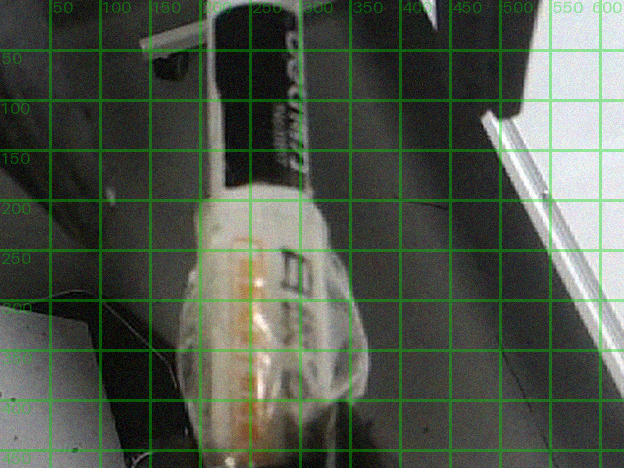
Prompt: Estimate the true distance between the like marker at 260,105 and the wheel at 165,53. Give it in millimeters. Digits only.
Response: 1174

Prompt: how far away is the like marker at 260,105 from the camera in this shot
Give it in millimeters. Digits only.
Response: 122

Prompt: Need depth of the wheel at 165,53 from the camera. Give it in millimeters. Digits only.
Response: 1249

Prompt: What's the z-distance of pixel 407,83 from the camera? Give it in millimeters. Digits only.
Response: 1278

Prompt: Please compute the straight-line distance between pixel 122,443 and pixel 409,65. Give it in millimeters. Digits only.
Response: 717

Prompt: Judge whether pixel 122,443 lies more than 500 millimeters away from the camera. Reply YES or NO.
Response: YES

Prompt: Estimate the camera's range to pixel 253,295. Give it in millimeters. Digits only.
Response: 113

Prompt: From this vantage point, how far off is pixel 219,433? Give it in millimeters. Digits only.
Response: 108

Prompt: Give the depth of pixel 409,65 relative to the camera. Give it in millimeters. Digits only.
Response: 1288

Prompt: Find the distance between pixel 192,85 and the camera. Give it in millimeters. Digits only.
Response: 1272

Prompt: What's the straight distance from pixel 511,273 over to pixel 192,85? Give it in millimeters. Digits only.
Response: 544

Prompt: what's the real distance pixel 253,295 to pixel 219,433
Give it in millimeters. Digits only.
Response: 19

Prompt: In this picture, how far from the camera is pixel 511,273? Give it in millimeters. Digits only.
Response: 1169

